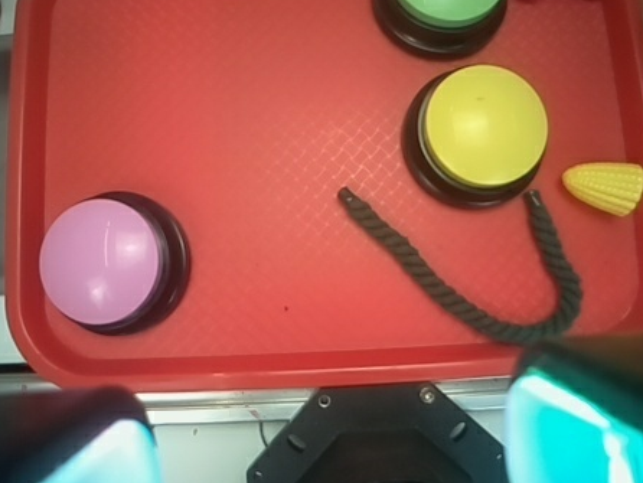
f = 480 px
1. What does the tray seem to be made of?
Plastic
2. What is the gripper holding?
Nothing
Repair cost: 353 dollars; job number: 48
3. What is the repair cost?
The repair cost is 353 dollars.
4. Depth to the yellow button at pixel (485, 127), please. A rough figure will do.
About 267mm
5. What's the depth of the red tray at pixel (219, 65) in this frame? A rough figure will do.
About 310mm
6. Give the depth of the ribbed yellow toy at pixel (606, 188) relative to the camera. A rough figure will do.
About 275mm
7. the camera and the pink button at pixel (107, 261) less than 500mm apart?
Yes
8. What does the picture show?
A red tray seen from above holds purple, yellow and green dome buttons, a dark piece of rope and a yellow toy corn cob, with parts of a gripper at the bottom edge.
